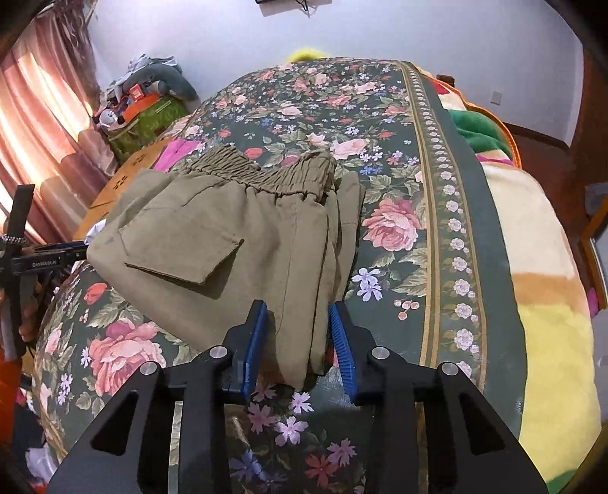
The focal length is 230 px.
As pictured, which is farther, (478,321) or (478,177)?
(478,177)

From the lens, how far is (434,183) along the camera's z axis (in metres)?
0.177

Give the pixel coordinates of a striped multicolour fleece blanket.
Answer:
(543, 289)

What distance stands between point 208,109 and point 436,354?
2.699ft

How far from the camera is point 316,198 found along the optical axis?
182 mm

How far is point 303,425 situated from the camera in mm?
85

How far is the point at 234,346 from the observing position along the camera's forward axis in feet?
0.262

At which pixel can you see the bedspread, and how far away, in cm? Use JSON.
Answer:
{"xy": [399, 125], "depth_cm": 27.3}

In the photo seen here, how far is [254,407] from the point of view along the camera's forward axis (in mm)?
92

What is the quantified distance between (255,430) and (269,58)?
5.446 ft

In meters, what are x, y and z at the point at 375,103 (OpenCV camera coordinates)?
(0.148, -0.281, 0.363)

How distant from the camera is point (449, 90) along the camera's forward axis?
1.003 feet

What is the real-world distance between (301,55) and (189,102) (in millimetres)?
918

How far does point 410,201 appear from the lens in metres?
0.178

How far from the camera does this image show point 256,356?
0.263 ft

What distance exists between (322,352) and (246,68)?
5.543 feet

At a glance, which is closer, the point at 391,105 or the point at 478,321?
the point at 478,321

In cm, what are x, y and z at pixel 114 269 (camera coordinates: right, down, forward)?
(-13.2, 1.3, 13.2)

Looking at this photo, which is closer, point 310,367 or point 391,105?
point 310,367
